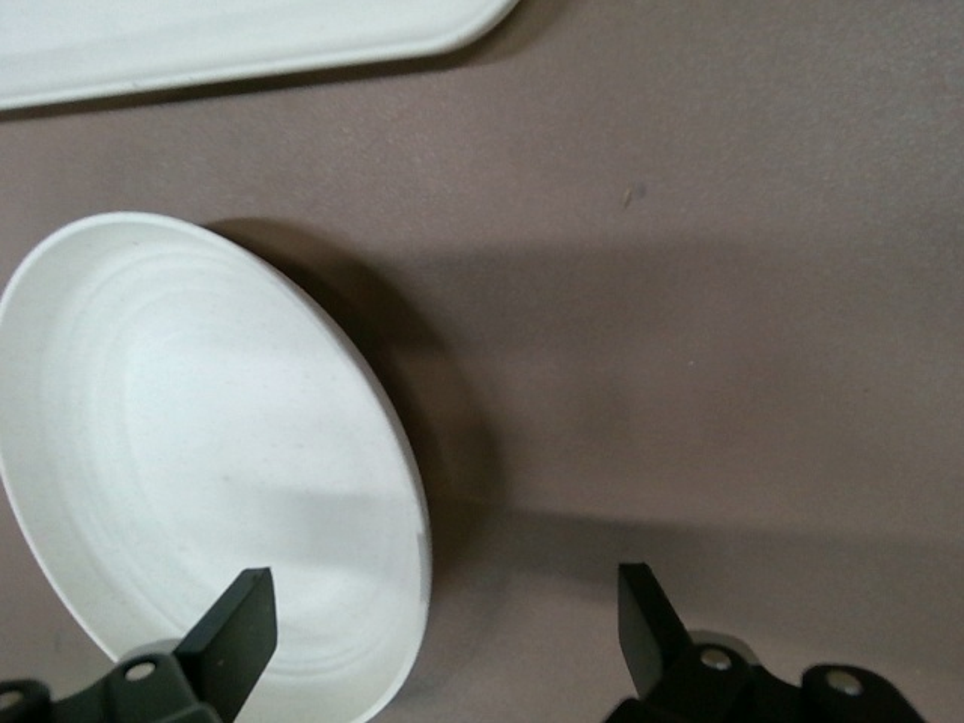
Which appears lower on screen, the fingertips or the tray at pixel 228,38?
In the 2D image, the fingertips appear lower than the tray at pixel 228,38.
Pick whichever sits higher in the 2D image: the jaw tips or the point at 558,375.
The point at 558,375 is higher in the 2D image.
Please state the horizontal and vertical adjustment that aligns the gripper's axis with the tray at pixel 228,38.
Aligning the claw with the tray at pixel 228,38 in the gripper's own frame takes 64 mm left and 153 mm up.
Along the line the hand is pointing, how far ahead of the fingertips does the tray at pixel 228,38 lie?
Something like 22 mm.
